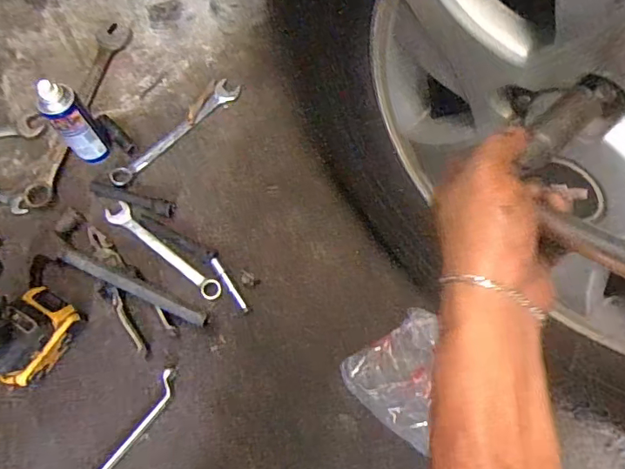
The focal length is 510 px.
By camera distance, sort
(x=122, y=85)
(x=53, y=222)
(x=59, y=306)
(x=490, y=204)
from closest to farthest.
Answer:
(x=490, y=204), (x=59, y=306), (x=53, y=222), (x=122, y=85)

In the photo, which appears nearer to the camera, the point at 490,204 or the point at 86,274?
the point at 490,204

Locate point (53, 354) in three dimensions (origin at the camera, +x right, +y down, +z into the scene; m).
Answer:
(-0.331, 0.154, 0.666)

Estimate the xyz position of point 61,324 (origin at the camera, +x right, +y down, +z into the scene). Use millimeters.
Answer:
(-317, 113, 658)

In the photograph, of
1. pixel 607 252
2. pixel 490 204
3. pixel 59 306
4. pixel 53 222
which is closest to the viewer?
pixel 607 252

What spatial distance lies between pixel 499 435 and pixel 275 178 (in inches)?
23.15

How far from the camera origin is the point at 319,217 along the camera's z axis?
74.2cm

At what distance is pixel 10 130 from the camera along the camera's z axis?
81.4cm

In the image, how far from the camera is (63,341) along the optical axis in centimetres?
67.8

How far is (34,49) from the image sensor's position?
0.91 meters

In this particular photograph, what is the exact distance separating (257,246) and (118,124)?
0.31 metres

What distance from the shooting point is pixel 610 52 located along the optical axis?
12.06 inches

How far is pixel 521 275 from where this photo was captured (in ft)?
0.82

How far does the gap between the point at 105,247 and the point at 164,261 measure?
89 mm

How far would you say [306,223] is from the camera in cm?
74.1

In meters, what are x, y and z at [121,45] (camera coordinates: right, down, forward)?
(-0.330, -0.327, 0.890)

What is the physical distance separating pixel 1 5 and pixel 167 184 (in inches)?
19.96

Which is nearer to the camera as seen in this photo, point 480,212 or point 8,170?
point 480,212

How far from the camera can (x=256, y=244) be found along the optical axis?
2.410 ft

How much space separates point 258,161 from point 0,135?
40.4cm

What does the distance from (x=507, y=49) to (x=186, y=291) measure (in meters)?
0.51

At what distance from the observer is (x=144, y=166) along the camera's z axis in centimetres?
79.9

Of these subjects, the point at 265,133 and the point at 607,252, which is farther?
the point at 265,133
